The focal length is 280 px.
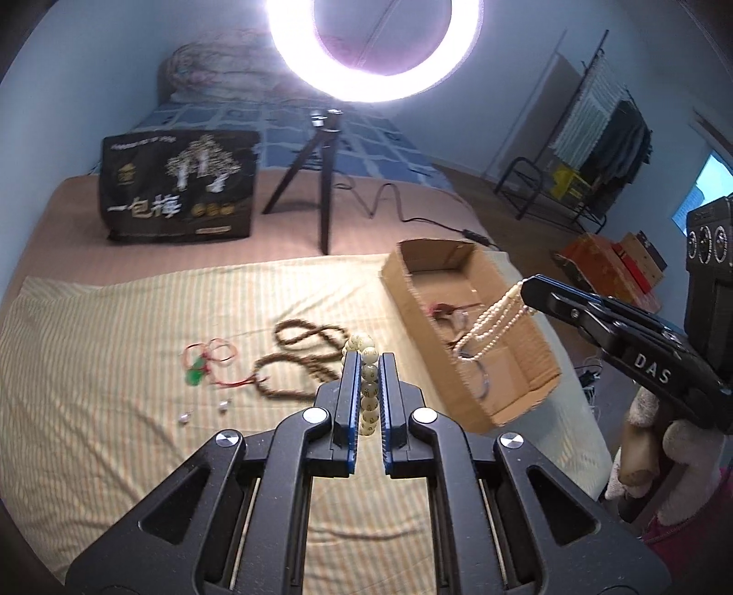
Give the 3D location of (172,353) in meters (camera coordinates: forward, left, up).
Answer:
(0.235, 0.200, -0.066)

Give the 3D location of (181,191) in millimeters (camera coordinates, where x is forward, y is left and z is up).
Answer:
(289, 238, 125)

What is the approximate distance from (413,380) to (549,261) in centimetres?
161.3

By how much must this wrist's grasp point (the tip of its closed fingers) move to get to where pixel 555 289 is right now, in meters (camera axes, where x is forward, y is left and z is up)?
(0.005, -0.108, 0.035)

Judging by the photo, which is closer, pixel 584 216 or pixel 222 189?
pixel 222 189

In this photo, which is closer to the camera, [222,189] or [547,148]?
[222,189]

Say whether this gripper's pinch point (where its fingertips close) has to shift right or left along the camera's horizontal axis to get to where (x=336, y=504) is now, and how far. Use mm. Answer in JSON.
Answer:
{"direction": "left", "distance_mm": 27}

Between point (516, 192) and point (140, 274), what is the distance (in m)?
2.60

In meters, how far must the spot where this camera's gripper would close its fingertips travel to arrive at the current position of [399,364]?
0.20

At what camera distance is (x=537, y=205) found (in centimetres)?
206.4

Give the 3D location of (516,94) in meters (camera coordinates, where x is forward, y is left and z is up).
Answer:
(1.451, -1.069, 1.394)

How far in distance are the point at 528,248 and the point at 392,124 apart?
1.05m

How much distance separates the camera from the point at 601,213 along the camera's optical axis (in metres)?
1.83

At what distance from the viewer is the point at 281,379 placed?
26.3cm

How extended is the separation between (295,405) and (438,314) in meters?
0.23

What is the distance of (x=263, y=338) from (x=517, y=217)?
1.90 meters

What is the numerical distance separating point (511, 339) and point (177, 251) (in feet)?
1.63

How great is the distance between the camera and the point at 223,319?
0.928 ft

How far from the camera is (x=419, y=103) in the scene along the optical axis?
4.770 ft

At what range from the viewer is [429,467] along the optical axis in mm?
65

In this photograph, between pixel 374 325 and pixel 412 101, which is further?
pixel 412 101

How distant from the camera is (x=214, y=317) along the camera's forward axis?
11.00 inches

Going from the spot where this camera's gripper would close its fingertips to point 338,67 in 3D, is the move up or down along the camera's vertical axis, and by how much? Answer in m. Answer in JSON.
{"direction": "up", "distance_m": 0.283}

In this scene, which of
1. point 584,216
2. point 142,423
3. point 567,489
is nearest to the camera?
point 567,489

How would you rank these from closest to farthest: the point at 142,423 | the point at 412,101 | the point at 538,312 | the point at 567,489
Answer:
the point at 567,489 → the point at 142,423 → the point at 538,312 → the point at 412,101

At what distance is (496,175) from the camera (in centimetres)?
202.6

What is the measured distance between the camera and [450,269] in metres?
0.46
